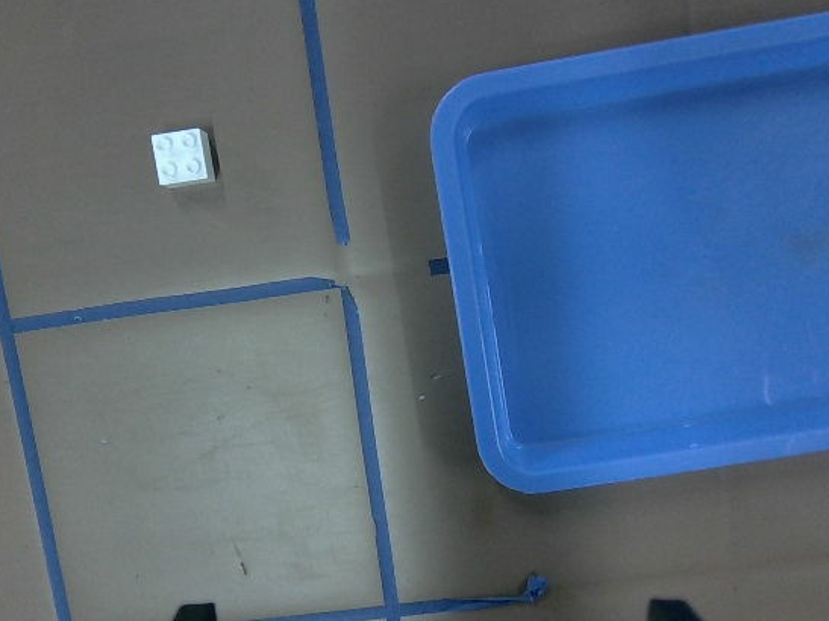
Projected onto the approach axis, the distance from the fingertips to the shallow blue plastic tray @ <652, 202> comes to 31.1 centimetres.
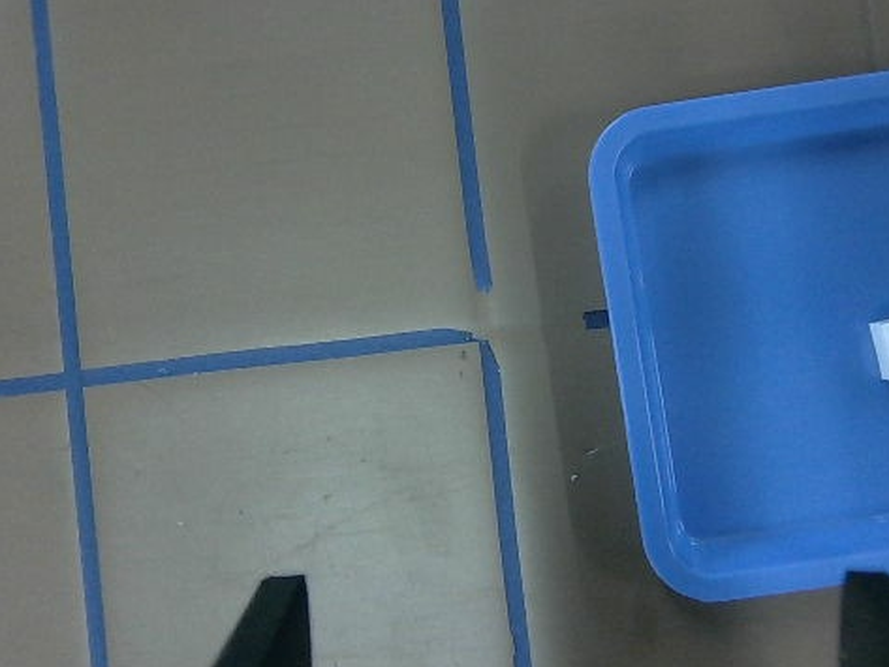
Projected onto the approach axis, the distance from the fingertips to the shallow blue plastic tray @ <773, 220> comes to 34.0 centimetres.
